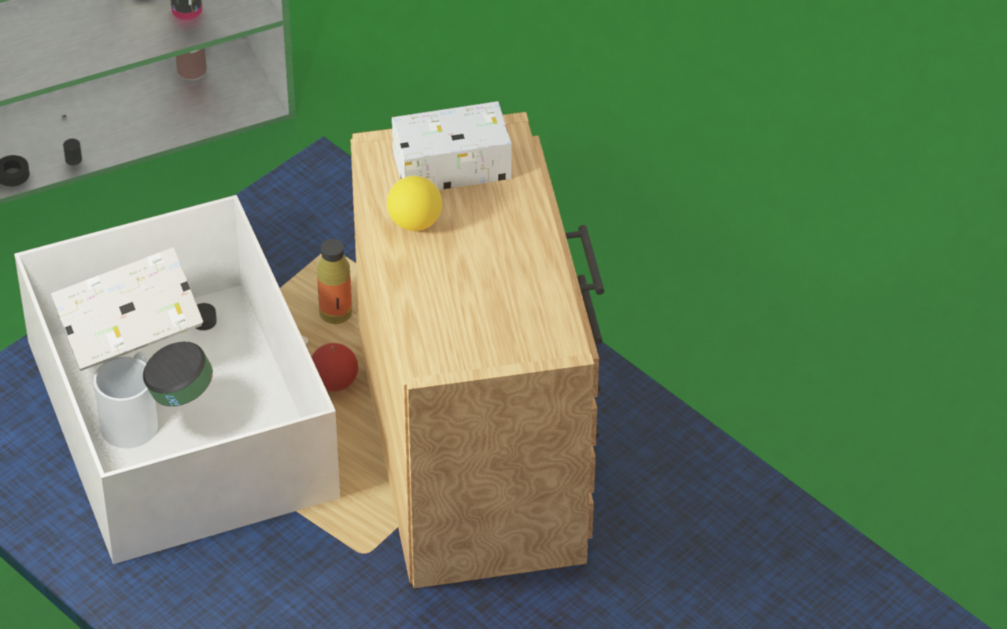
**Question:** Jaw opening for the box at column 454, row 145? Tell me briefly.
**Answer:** Best guess: 0.10 m.

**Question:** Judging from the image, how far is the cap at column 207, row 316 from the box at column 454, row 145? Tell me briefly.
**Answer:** Close to 0.54 m.

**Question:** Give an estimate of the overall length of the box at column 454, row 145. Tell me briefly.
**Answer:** Best guess, 0.14 m.

